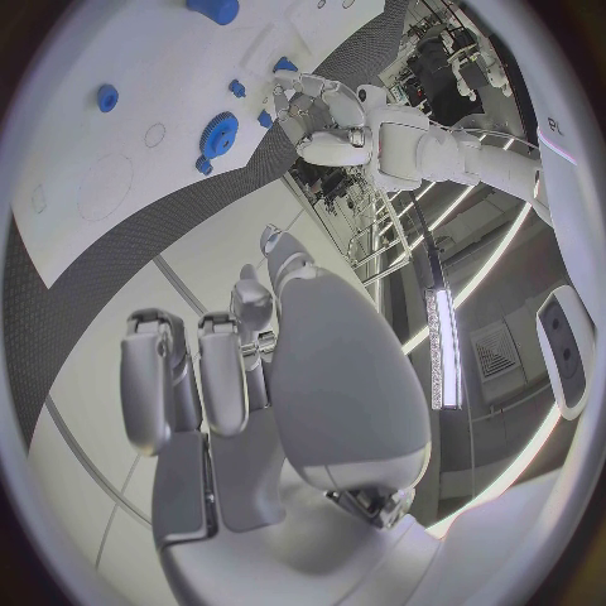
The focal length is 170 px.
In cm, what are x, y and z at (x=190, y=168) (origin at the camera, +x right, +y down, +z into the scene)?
(-16.0, -16.1, 19.3)

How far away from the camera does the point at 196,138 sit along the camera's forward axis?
15.7cm

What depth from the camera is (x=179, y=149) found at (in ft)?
0.485

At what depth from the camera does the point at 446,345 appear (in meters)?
0.484

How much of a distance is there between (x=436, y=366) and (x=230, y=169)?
2.597ft

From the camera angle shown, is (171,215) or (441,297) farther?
(441,297)

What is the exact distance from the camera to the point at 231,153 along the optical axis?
0.259 meters

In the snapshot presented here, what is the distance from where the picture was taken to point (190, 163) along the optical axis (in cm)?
18.5

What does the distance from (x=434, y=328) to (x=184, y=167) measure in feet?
2.641

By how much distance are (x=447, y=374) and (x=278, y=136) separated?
80.2 cm

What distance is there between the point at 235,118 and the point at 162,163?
11.1 centimetres

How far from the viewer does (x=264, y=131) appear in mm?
284

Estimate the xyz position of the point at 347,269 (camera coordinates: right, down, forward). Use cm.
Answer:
(40.9, -22.5, 135.3)

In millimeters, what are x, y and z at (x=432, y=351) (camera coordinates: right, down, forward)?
(494, 141, 503)

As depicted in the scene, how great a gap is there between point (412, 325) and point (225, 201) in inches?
112.20

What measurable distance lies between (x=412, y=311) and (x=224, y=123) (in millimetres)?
3017

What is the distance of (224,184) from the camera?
0.345 m

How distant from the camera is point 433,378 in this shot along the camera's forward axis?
1.543 feet

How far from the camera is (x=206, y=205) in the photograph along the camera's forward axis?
1.128 ft
